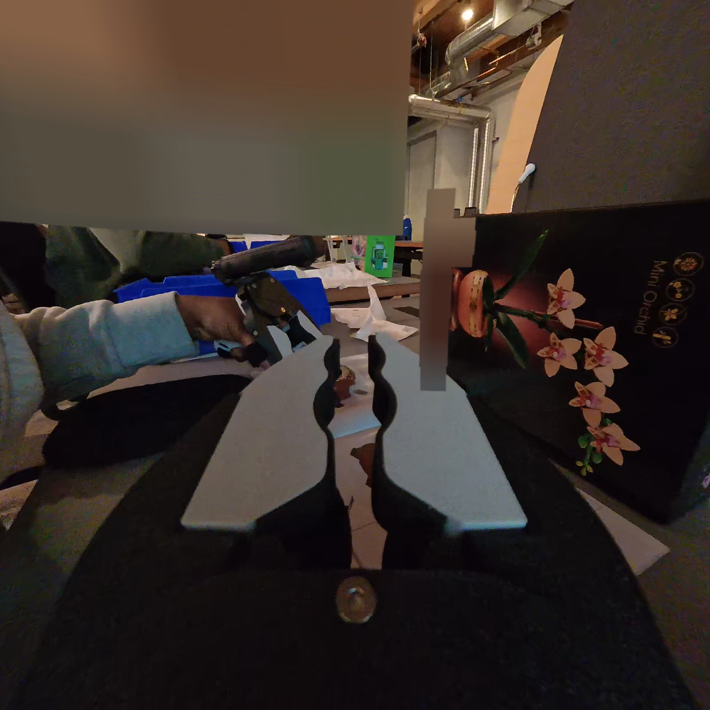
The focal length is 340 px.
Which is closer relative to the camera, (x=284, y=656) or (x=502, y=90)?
(x=284, y=656)

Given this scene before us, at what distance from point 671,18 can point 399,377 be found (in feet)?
1.395

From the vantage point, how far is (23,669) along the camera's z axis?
14.7 cm

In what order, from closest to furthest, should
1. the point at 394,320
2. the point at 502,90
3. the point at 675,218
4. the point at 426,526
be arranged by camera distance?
the point at 426,526 < the point at 675,218 < the point at 394,320 < the point at 502,90

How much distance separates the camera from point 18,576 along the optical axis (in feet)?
0.620

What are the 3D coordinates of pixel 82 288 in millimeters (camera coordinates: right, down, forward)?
(-710, -171, 902)

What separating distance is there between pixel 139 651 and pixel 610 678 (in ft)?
0.196

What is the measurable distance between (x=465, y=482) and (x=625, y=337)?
0.208 m

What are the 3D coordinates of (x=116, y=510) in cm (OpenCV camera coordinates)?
(-4.6, 3.0, 6.5)

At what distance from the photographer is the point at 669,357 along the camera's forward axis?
19.3cm

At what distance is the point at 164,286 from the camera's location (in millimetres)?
626

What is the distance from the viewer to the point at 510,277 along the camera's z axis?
0.928 ft

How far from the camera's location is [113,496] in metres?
0.248

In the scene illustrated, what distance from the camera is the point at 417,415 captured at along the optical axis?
0.086 meters

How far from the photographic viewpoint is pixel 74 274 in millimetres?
894

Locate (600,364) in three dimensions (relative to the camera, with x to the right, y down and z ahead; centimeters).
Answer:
(16.6, 0.7, 22.8)

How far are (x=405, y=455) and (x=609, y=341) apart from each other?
0.703ft

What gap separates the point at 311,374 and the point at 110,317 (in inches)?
13.97

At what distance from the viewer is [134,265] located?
31.40 inches

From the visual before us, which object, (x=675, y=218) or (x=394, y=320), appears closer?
(x=675, y=218)

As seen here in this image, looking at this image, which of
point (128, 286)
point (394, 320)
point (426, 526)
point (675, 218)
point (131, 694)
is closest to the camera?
point (131, 694)

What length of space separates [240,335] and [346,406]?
0.143m

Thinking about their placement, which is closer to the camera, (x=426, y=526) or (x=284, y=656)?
(x=284, y=656)
